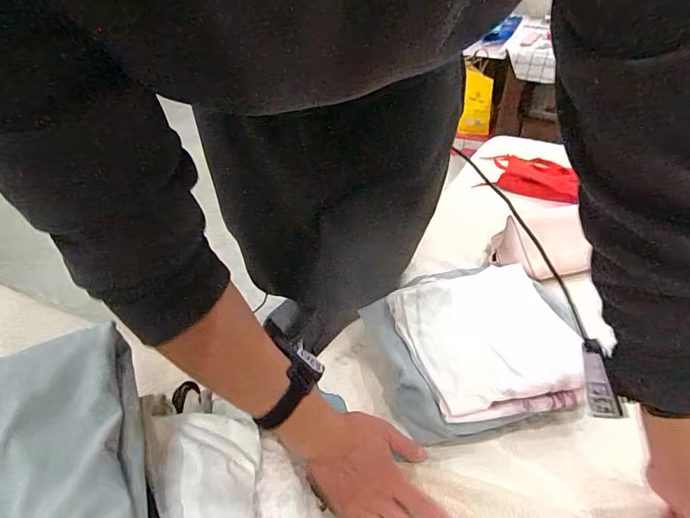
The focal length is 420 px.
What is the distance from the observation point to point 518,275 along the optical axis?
2.275 feet

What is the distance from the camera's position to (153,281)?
1.222 feet

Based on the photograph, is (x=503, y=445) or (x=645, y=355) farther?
(x=503, y=445)

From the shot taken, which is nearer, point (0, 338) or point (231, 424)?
point (231, 424)

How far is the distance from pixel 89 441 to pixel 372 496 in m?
0.286

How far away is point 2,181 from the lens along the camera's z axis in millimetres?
278

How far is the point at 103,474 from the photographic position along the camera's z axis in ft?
1.010

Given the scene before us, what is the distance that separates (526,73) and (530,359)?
1.326 metres

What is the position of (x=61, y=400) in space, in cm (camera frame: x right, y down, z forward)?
(-24.3, 12.2, 35.4)

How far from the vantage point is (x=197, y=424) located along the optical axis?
0.427 meters

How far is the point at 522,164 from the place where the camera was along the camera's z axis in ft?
3.314

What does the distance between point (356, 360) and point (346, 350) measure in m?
0.024

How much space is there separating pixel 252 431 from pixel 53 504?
0.614 ft

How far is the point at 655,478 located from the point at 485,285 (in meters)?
0.336

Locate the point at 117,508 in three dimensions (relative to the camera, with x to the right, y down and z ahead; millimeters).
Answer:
(-163, 179, 293)

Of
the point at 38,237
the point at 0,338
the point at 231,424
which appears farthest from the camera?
the point at 38,237

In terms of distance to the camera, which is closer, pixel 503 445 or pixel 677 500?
pixel 677 500

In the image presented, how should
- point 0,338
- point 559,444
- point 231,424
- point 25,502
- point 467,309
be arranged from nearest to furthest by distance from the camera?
point 25,502, point 231,424, point 559,444, point 467,309, point 0,338

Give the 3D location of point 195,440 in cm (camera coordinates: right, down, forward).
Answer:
(-14.6, 17.8, 40.3)

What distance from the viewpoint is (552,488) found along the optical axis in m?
0.481

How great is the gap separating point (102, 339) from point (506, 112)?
5.557ft

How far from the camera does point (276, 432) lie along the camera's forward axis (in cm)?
45.4

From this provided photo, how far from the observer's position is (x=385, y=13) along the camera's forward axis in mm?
338
